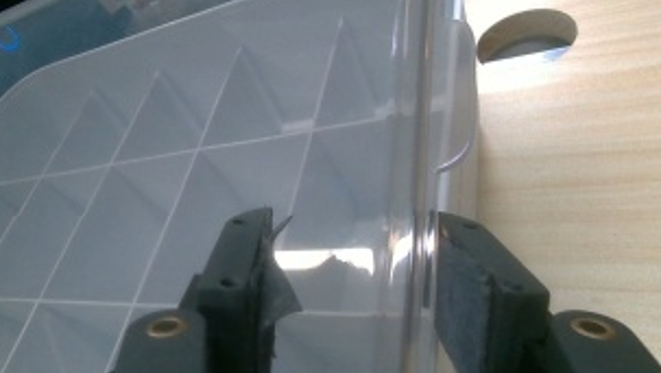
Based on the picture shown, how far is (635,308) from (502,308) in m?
0.126

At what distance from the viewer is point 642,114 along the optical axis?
8.38 inches

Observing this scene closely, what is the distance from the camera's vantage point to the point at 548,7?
0.275 m

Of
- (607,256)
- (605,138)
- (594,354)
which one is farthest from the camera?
(605,138)

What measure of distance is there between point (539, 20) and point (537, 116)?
78 mm

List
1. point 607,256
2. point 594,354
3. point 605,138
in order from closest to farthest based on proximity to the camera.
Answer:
point 594,354 → point 607,256 → point 605,138

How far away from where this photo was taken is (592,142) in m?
0.214

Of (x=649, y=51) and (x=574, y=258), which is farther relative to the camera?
(x=649, y=51)

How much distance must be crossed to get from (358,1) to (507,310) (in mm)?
194

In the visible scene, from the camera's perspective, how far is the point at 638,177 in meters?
0.196

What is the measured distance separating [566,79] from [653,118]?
4.4cm

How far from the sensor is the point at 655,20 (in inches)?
9.49

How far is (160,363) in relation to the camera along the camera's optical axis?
0.193ft

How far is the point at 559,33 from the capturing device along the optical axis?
0.273 meters

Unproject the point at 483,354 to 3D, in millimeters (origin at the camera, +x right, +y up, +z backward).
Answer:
(25, -27, -76)

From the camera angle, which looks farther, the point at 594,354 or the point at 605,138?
the point at 605,138

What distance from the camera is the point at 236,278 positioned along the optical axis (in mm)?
75

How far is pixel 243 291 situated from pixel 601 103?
0.692 ft

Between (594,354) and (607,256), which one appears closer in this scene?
(594,354)

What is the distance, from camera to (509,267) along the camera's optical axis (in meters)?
0.080

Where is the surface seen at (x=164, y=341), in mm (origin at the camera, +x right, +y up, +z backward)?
(-23, -21, -63)

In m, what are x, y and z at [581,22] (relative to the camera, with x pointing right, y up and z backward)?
(0.130, 0.085, -0.258)

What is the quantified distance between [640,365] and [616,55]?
0.217 m
